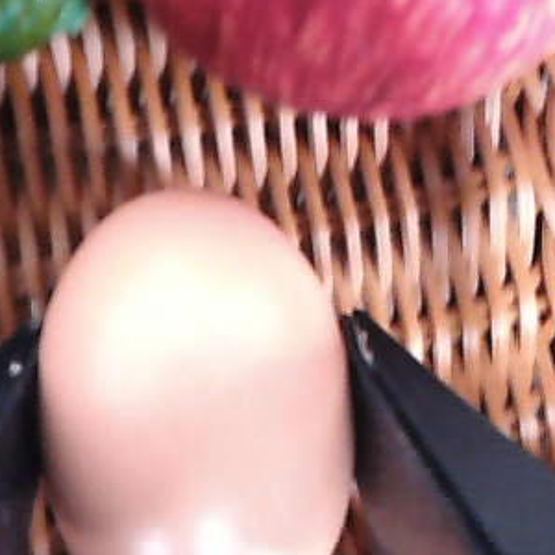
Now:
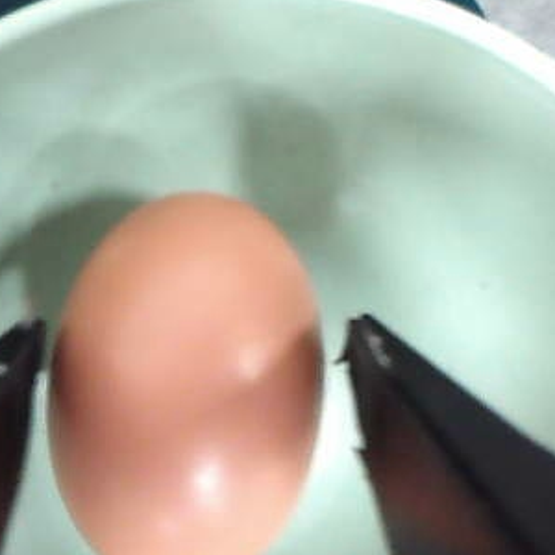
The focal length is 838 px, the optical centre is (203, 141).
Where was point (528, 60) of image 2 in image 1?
out of view
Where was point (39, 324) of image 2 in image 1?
on the gripper
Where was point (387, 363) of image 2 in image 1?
on the gripper
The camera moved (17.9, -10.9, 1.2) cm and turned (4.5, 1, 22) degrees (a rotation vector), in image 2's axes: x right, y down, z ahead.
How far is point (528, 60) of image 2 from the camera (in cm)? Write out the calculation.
Match in image 1: out of view, so can't triangulate
Depth by eye ~ 10.7 cm
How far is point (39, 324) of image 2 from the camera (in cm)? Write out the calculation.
Match in image 1: it moves with the camera, so can't triangulate
Depth by eye ~ 12.5 cm
